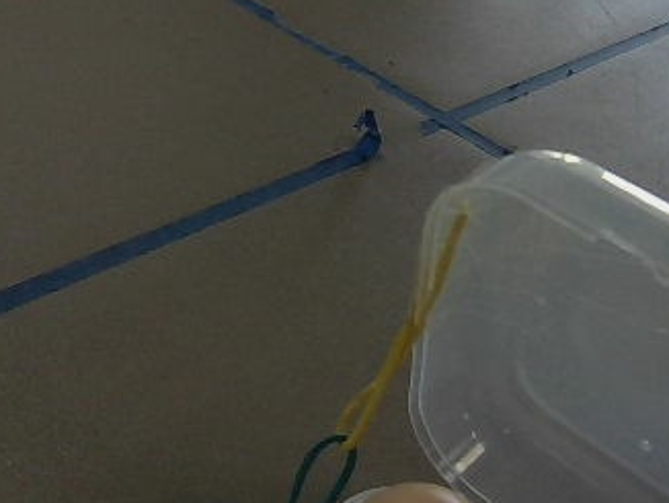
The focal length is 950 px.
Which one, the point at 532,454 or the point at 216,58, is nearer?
the point at 532,454

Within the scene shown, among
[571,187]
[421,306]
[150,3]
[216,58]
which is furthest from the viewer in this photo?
[150,3]

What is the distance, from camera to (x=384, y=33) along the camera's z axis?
1.816 ft

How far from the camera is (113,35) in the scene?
1.652 feet

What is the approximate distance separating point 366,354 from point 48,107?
200 mm

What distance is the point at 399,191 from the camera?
42.1 centimetres

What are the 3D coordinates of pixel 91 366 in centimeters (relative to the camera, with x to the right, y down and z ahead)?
(-7.7, 3.7, 31.6)

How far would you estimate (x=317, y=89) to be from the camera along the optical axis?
19.22 inches

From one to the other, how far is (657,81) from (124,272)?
353 millimetres

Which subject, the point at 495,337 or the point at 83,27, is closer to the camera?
the point at 495,337

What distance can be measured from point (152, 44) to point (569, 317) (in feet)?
1.172

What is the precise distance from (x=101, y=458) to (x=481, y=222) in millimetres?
152

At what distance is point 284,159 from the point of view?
0.430m

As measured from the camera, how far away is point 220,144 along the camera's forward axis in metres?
0.433

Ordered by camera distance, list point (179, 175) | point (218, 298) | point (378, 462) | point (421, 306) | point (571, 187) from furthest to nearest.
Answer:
1. point (179, 175)
2. point (218, 298)
3. point (378, 462)
4. point (421, 306)
5. point (571, 187)

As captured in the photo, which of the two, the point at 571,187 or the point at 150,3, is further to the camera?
the point at 150,3

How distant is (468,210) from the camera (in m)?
0.189

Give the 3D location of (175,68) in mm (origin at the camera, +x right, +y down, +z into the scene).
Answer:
(-78, -91, 484)

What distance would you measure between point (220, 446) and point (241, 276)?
3.24 inches

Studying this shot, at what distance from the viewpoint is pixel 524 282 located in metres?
0.197

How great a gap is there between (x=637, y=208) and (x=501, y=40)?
1.399 ft

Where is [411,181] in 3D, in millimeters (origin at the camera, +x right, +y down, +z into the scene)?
(35, -32, 430)

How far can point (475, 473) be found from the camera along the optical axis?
23.5cm
